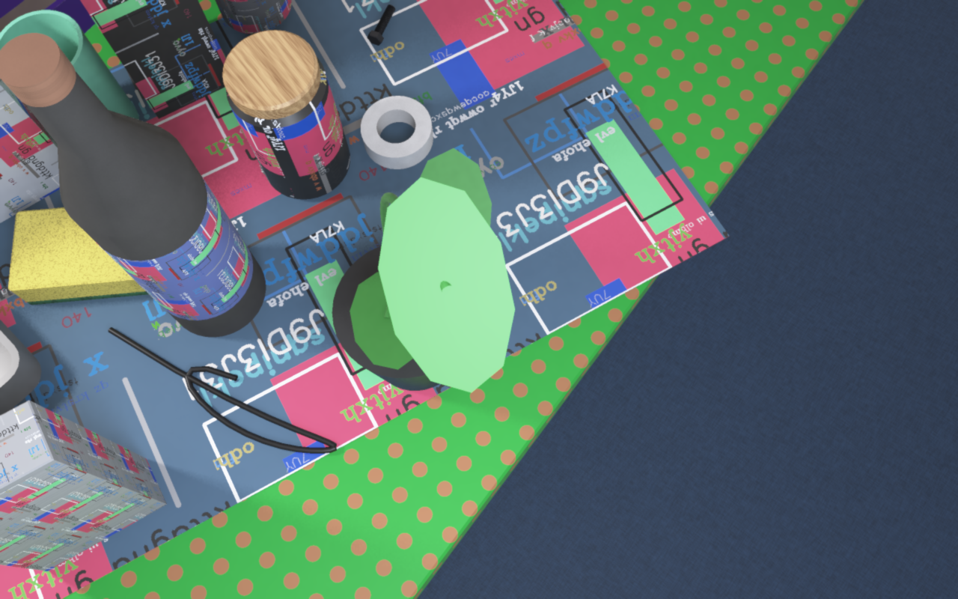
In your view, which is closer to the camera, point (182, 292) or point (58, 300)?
point (182, 292)

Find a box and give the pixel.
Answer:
[64,488]

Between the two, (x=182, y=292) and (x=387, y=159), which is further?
(x=387, y=159)

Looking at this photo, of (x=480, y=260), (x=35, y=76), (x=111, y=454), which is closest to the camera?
(x=480, y=260)

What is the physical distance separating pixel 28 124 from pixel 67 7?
3.315 ft

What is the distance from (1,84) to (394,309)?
1.517ft

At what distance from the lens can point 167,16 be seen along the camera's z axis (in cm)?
66.6

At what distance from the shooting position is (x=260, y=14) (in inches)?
29.79

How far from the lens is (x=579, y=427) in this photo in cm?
151.0

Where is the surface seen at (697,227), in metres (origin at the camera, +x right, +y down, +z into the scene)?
(0.174, -0.057, 0.709)

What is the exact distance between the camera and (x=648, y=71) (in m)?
0.763

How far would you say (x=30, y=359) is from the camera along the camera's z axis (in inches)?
26.23

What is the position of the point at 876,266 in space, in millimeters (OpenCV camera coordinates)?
(715, -60, 1601)

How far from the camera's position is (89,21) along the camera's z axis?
157.6 centimetres

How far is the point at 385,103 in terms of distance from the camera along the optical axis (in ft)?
2.407

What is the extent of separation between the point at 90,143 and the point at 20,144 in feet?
0.831

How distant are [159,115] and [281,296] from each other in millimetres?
199

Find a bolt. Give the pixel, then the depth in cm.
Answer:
(381, 26), 77.3 cm

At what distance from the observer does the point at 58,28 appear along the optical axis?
0.680 meters
